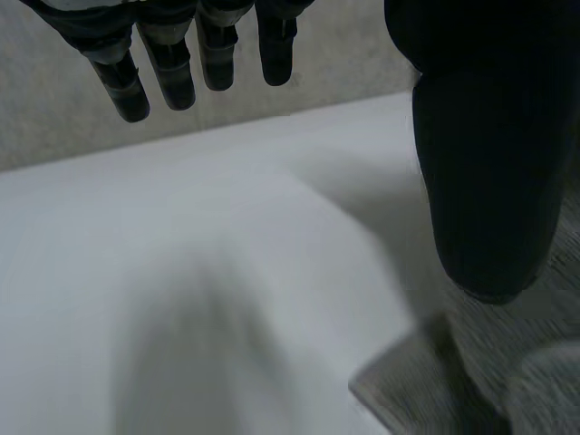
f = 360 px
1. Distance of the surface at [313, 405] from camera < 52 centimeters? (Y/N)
Y
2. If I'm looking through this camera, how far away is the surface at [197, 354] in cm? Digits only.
26.4
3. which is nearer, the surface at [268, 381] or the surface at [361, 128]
surface at [268, 381]
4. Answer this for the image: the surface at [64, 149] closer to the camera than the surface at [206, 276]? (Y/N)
N
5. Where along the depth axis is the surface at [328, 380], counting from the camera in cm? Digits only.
24.9
